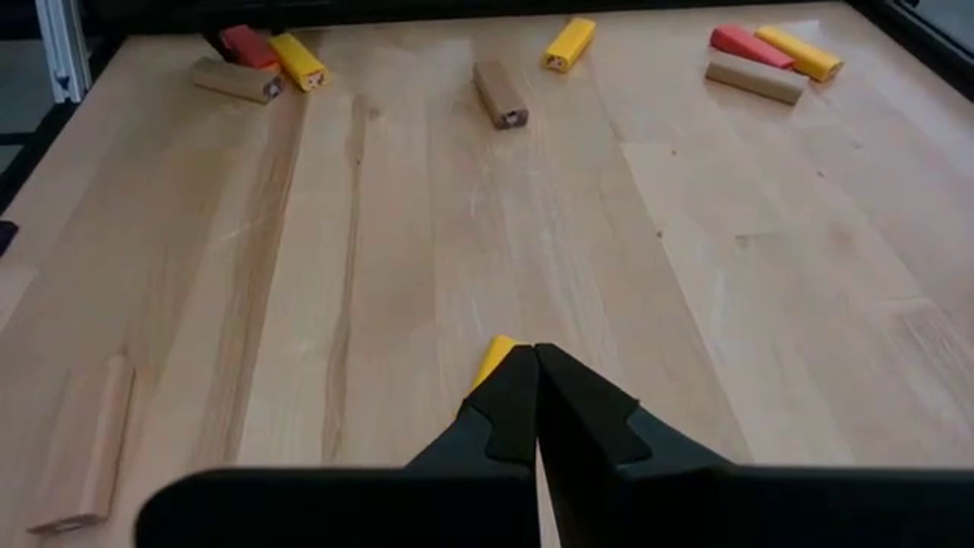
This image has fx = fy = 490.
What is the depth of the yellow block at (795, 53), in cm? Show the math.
Physical size: about 7.7 cm
Edge pixels: (755, 33), (836, 74)
Apparent size = sqrt((836 - 755)^2 + (74 - 33)^2) = 91 px
Distance = focal length * physical size / apparent size = 490 * 7.7 / 91 = 41.5 cm
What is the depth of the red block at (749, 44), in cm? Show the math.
Physical size: about 7.2 cm
Edge pixels: (712, 32), (793, 59)
Apparent size = sqrt((793 - 712)^2 + (59 - 32)^2) = 85 px
Distance = focal length * physical size / apparent size = 490 * 7.2 / 85 = 41.5 cm
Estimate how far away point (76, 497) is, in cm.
20.5
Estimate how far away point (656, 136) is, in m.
0.365
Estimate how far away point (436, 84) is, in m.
0.406
